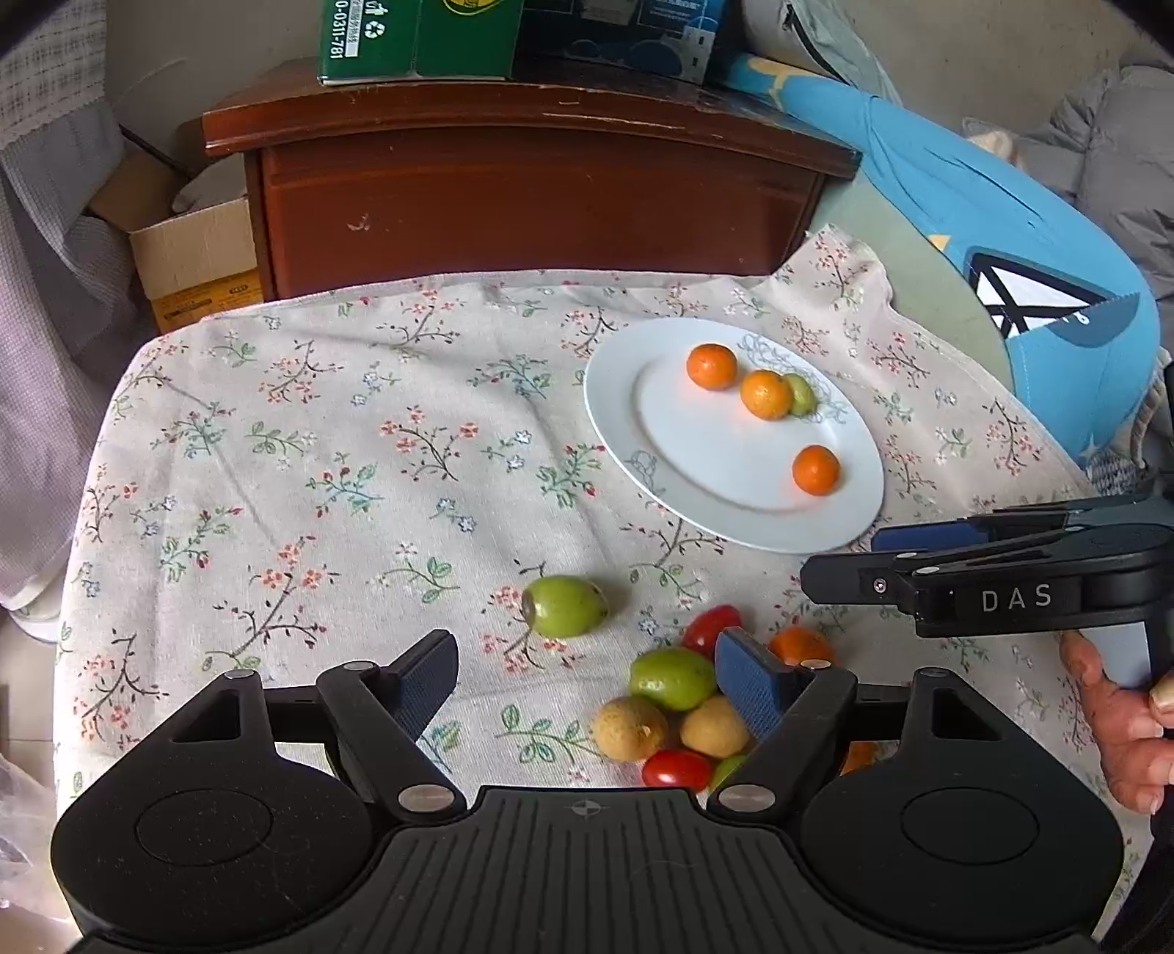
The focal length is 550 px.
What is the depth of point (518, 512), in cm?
27.0
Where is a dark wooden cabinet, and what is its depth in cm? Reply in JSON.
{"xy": [529, 197], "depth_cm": 33.3}
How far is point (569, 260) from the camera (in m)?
0.390
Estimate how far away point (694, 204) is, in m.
0.379
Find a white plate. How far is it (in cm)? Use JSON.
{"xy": [734, 505], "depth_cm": 29.1}
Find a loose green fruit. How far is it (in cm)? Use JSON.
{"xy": [563, 605], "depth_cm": 22.1}
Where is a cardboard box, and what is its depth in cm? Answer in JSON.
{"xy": [195, 257], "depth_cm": 35.2}
